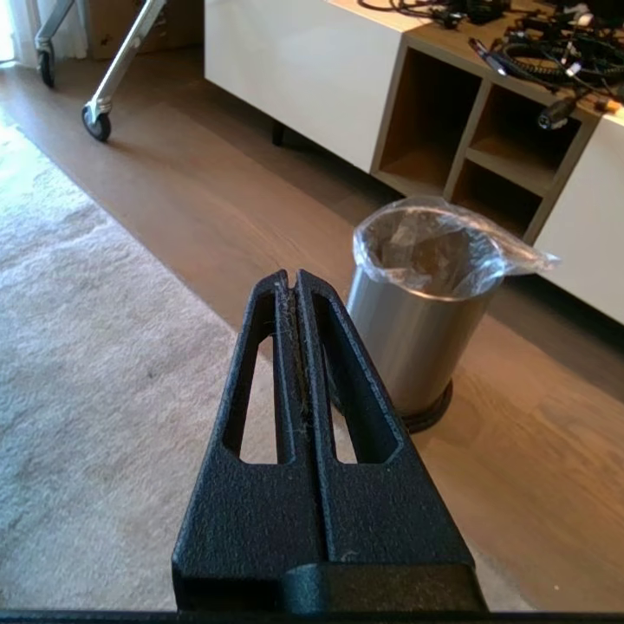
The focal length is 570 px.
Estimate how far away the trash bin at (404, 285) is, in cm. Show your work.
Actual size: about 20.5 cm
Endpoints: (353, 248), (471, 335)
Size in the image = sqrt((471 - 353)^2 + (335 - 248)^2) = 147 px
Depth = focal length * actual size / size in the image = 570 * 20.5 / 147 = 79.5 cm
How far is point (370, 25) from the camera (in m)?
1.079
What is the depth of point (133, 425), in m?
0.925
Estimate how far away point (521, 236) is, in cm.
106.8
